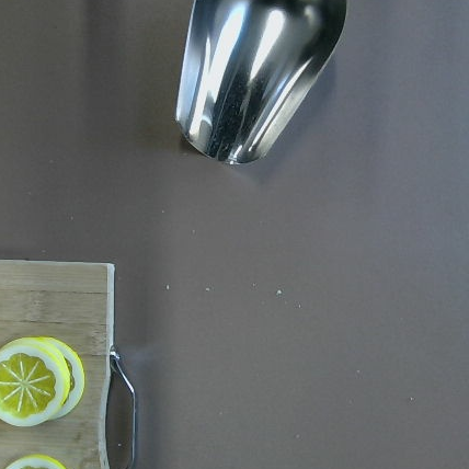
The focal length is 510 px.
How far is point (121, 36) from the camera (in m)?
0.367
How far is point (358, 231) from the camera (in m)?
0.363
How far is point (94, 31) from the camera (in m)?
0.368
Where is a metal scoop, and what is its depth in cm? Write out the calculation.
Pixel: (261, 39)
Edge pixels: (184, 58), (316, 78)
Size in pixels = √((316 - 184)² + (78 - 58)²) = 134 px
Actual size ≈ 8.7 cm
Distance = focal length · actual size / size in pixels = 510 · 8.7 / 134 = 33.1 cm
